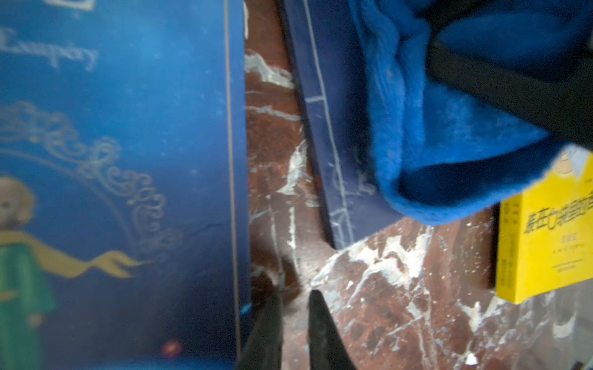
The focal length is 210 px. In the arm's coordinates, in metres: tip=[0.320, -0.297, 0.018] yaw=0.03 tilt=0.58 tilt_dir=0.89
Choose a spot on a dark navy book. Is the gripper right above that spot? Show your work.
Dark navy book: pixel (340, 144)
Spot straight below the gripper: (289, 292)
Gap right in the image: about 0.023 m
Gap up in the image: about 0.067 m
Image right, in the arm's axes = (cos(yaw), sin(yaw)) = (cos(0.03), sin(0.03)) = (1.000, 0.030)
Image up, in the arm's axes = (-sin(yaw), cos(yaw)) = (-0.030, 1.000)
Move = gap right * image right + gap up * image up = 0.023 * (1.000, 0.030) + 0.067 * (-0.030, 1.000) = (0.021, 0.068) m
Target = tip + move = (0.320, -0.297) + (0.021, 0.068) = (0.341, -0.229) m
Length of the move = sqrt(0.021^2 + 0.068^2) = 0.071 m
Lined up (within 0.02 m)? 0.071 >= 0.02, so no
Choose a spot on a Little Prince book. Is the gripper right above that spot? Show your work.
Little Prince book: pixel (128, 160)
Spot straight below the gripper: (289, 292)
Gap right in the image: about -0.061 m
Gap up in the image: about 0.059 m
Image right, in the arm's axes = (cos(yaw), sin(yaw)) = (cos(0.03), sin(0.03)) = (1.000, 0.030)
Image up, in the arm's axes = (-sin(yaw), cos(yaw)) = (-0.030, 1.000)
Move = gap right * image right + gap up * image up = -0.061 * (1.000, 0.030) + 0.059 * (-0.030, 1.000) = (-0.063, 0.057) m
Target = tip + move = (0.320, -0.297) + (-0.063, 0.057) = (0.257, -0.240) m
Length of the move = sqrt((-0.063)^2 + 0.057^2) = 0.085 m
Lined up (within 0.02 m)? 0.085 >= 0.02, so no
